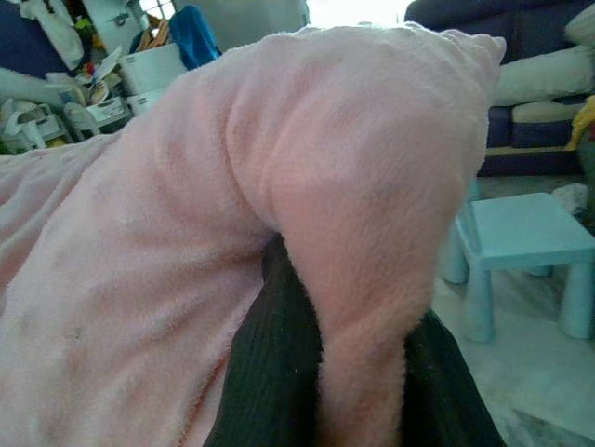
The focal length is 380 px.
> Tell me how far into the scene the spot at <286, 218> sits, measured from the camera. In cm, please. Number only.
7.2
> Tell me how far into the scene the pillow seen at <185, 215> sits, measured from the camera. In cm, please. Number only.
9.5
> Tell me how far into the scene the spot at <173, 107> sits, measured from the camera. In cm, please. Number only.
10.5
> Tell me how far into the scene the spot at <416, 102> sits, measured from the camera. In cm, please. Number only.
6.9
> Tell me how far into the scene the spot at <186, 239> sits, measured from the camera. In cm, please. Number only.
9.5
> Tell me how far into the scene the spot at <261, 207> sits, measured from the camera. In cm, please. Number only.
8.4
